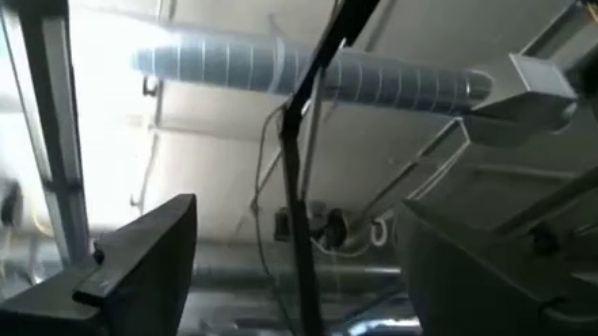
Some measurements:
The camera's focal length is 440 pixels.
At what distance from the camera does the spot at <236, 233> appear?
3895 millimeters

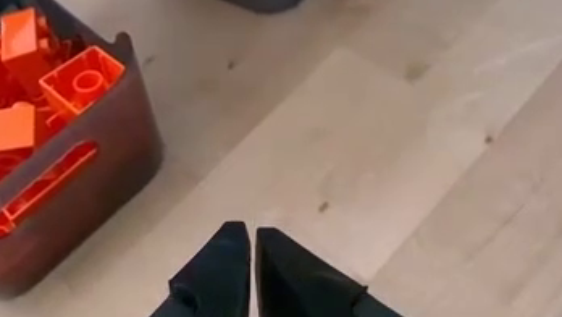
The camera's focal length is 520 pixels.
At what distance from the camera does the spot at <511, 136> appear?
265 millimeters

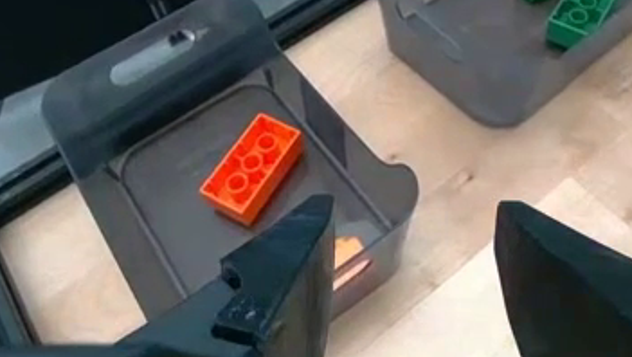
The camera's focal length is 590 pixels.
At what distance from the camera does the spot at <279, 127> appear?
369 millimeters

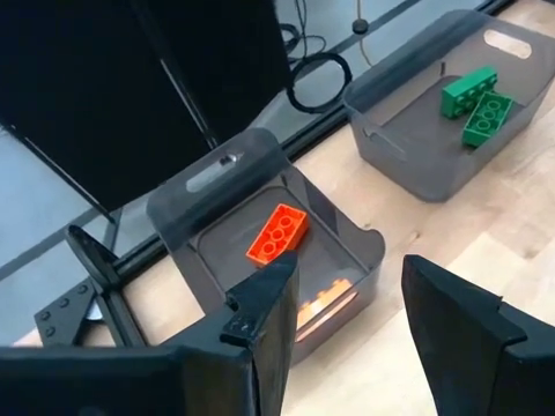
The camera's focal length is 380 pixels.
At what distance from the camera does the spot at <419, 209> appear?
363 millimeters

